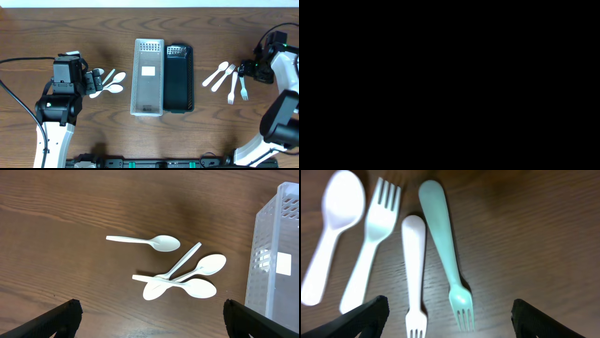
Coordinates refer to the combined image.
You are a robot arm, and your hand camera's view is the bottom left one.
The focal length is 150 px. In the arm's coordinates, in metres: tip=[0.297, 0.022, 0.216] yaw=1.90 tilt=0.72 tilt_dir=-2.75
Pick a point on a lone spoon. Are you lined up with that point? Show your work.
Lone spoon: pixel (154, 241)
Going straight down, the gripper lands at: (155, 298)
Gap right in the image ≈ -0.002 m
Gap up in the image ≈ 0.122 m
Image right, in the arm's axes = (cos(yaw), sin(yaw)) = (cos(1.90), sin(1.90)) = (-0.323, 0.946)
Image up, in the arm's axes = (-sin(yaw), cos(yaw)) = (-0.946, -0.323)
Move = gap right × image right + gap up × image up = -0.002 × (-0.323, 0.946) + 0.122 × (-0.946, -0.323) = (-0.115, -0.041) m
New position = tip + move = (0.297, 0.022) + (-0.115, -0.041) = (0.182, -0.019) m
Distance to move = √((-0.115)² + (-0.041)²) = 0.122 m
Lined up (within 0.02 m)? 0.122 ≥ 0.02, so no
